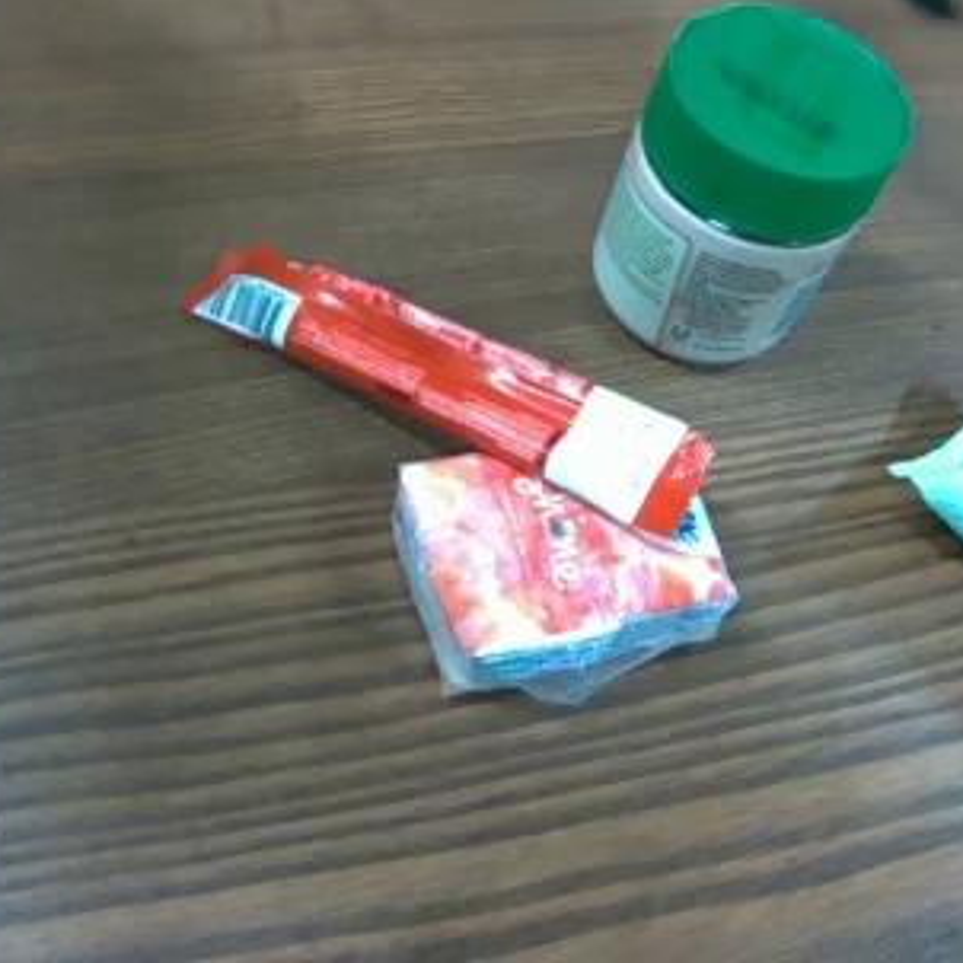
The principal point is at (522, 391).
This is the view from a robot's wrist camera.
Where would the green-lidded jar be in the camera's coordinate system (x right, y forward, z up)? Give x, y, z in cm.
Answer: [6.3, 25.4, 6.4]
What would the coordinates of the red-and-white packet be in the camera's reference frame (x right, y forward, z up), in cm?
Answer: [1.2, 25.1, -1.0]
